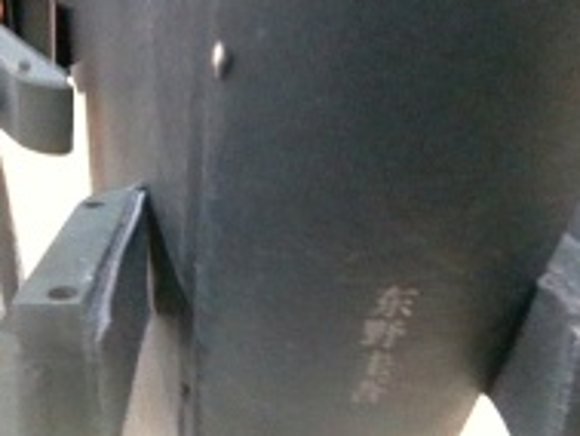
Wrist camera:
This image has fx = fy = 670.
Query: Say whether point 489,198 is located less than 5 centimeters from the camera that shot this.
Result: No
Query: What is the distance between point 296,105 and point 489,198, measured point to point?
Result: Best guess: 2.2 centimeters.
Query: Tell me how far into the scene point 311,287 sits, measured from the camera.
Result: Looks like 7.2 centimeters.
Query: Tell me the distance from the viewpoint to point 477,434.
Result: The depth is 23.3 centimeters.
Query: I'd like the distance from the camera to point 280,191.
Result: 6.5 centimeters, roughly.
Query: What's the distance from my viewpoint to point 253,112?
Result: Approximately 6.2 centimeters.
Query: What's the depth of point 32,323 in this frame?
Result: It's about 6.7 centimeters away.
